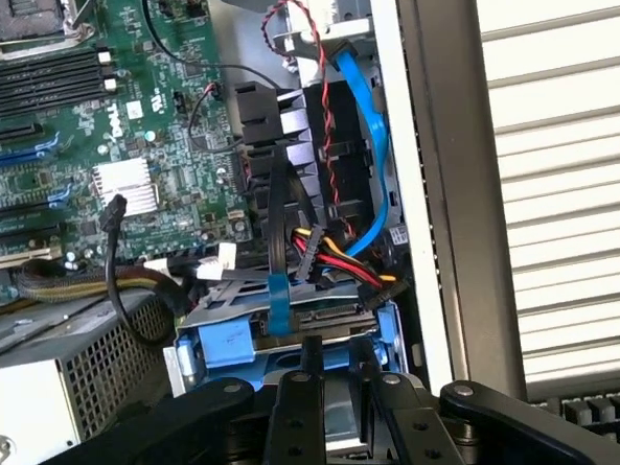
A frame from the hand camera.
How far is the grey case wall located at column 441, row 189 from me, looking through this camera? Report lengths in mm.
187 mm
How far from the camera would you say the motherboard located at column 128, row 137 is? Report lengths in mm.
337 mm
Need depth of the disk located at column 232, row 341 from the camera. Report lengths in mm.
211 mm
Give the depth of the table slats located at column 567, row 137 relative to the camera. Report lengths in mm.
356 mm
